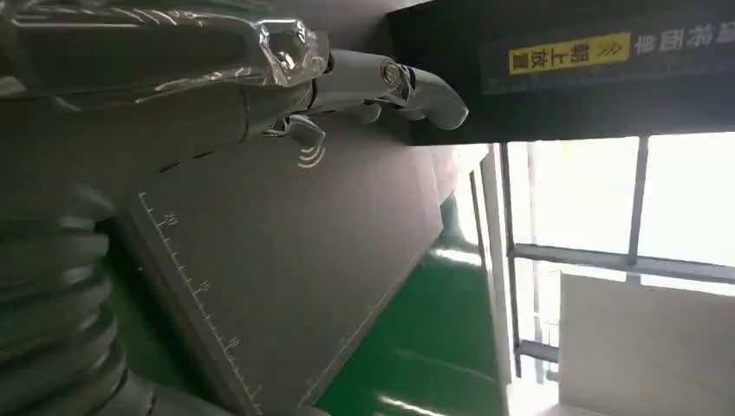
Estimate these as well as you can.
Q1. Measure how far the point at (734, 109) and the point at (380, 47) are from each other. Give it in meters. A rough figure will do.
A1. 0.28 meters

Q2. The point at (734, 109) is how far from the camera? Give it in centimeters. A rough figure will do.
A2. 27 centimeters

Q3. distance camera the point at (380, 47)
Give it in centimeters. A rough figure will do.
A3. 36 centimeters

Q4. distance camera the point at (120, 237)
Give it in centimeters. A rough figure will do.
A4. 19 centimeters

